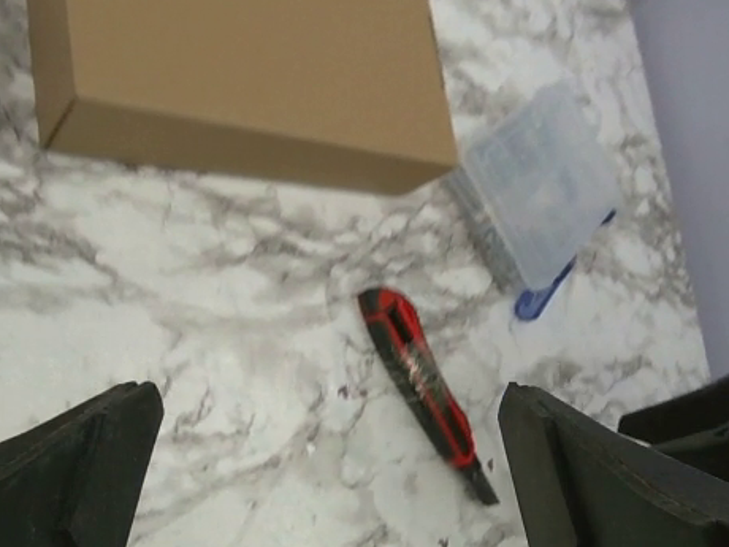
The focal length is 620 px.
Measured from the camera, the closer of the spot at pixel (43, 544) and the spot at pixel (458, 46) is the spot at pixel (43, 544).
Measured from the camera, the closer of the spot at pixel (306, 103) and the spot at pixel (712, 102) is the spot at pixel (306, 103).
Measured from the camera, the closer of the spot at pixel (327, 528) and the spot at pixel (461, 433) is the spot at pixel (327, 528).
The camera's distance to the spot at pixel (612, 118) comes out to 776 mm.
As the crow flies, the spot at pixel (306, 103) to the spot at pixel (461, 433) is 250 mm.
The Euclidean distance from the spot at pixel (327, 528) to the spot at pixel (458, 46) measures 448 mm.
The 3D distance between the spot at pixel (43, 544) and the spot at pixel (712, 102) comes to 937 mm.
